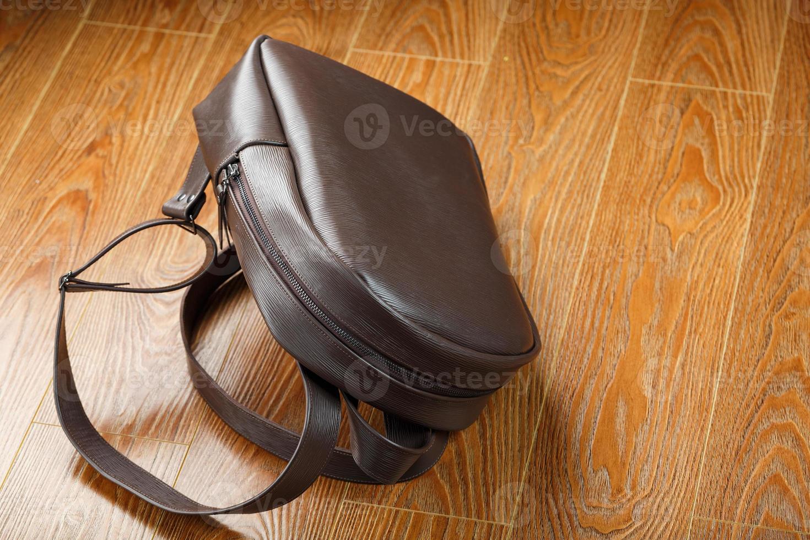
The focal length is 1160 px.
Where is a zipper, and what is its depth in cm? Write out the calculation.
Position in the image: (308, 301)
Edge pixels: (216, 189), (471, 396)
Span in pixels = sqrt((471 - 216)**2 + (396 - 189)**2) = 328 px
Actual span ~ 22.1 cm
Depth = focal length * actual span / span in pixels = 1160 * 22.1 / 328 = 78.2 cm
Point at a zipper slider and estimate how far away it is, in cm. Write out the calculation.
Position in the image: (221, 201)
Edge pixels: (220, 248), (230, 163)
Span in pixels = sqrt((230 - 220)**2 + (248 - 163)**2) = 86 px
Actual span ~ 6.0 cm
Depth = focal length * actual span / span in pixels = 1160 * 6.0 / 86 = 80.9 cm
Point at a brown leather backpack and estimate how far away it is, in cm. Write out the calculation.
Position in the image: (317, 279)
Edge pixels: (334, 64), (334, 477)
Span in pixels = 477 - 64 = 413 px
Actual span ~ 29.0 cm
Depth = focal length * actual span / span in pixels = 1160 * 29.0 / 413 = 81.5 cm
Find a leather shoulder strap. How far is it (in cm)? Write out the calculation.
Position in the image: (258, 429)
Edge pixels: (60, 309), (410, 478)
Span in pixels = sqrt((410 - 60)**2 + (478 - 309)**2) = 389 px
Actual span ~ 28.4 cm
Depth = focal length * actual span / span in pixels = 1160 * 28.4 / 389 = 84.7 cm
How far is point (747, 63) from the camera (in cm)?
113.2
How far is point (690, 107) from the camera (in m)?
1.10
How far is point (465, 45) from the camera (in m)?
1.16
